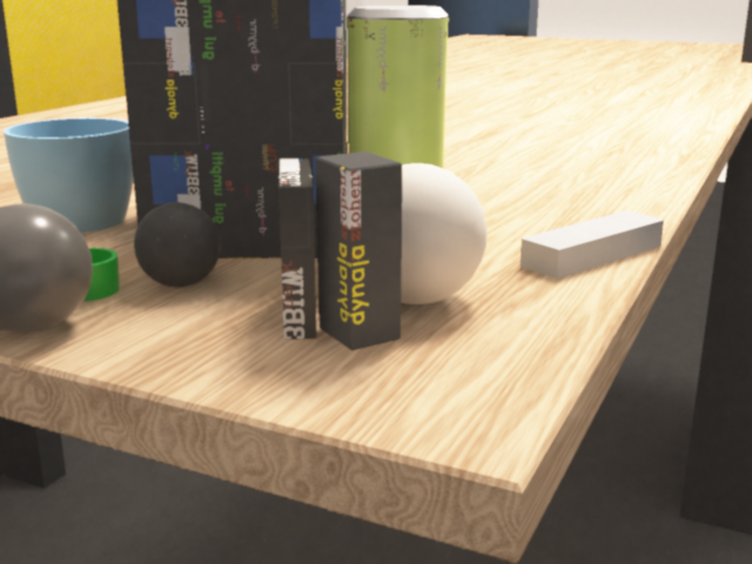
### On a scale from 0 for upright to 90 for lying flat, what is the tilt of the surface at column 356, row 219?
0°

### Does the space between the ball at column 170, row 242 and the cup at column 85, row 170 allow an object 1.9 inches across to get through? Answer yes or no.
Yes

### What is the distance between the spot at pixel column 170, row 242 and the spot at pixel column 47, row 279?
2.8 inches

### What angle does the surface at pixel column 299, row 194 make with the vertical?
0°

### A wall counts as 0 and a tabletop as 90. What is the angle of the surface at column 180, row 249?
10°

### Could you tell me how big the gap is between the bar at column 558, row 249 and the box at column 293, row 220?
4.7 inches

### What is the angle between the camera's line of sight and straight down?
71°

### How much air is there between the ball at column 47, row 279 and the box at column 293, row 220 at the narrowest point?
3.3 inches

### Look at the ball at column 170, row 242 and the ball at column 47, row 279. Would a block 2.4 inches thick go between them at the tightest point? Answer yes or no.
No

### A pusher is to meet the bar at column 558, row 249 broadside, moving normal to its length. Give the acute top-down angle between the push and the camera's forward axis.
39°

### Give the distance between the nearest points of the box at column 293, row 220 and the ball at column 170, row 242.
1.4 inches

